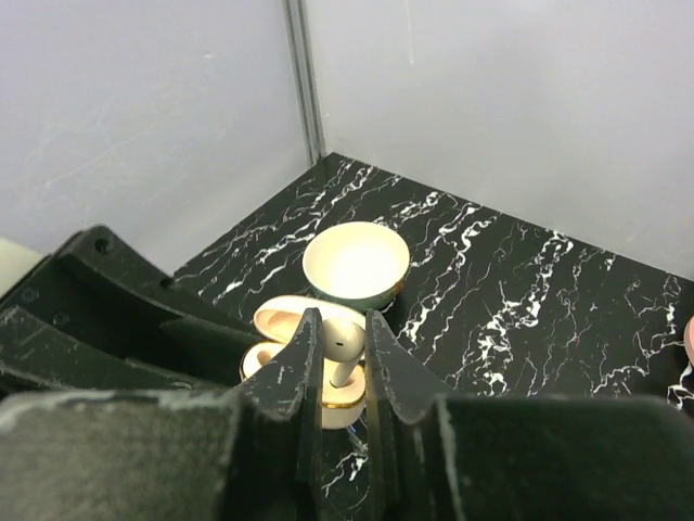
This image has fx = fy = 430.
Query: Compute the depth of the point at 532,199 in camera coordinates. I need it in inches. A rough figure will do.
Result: 28 inches
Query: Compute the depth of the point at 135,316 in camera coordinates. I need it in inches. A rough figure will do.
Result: 8 inches
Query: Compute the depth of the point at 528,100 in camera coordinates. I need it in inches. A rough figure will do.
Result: 24 inches
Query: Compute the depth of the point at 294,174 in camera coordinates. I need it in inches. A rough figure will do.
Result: 36 inches
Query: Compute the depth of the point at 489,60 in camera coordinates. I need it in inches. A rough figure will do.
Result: 24 inches
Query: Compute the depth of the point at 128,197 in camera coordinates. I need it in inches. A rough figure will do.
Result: 26 inches
